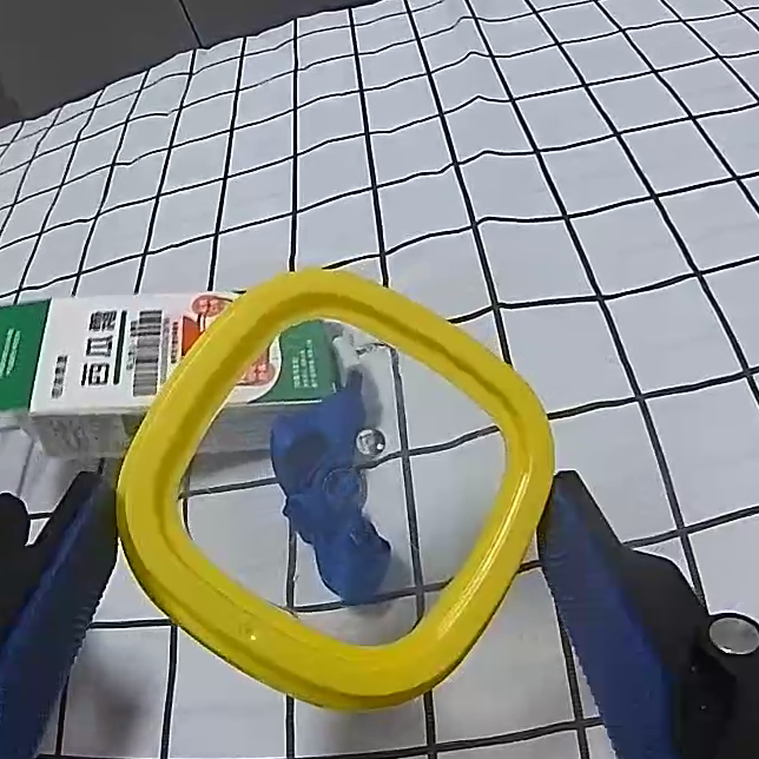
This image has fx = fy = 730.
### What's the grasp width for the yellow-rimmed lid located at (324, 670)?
Edge to edge, the yellow-rimmed lid located at (324, 670) spans 2.6 inches.

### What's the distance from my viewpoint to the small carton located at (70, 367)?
The estimated depth of the small carton located at (70, 367) from the camera is 8.9 inches.

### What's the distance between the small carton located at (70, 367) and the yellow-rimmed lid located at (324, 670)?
Taking depth into account, the small carton located at (70, 367) and the yellow-rimmed lid located at (324, 670) are 6.0 inches apart.

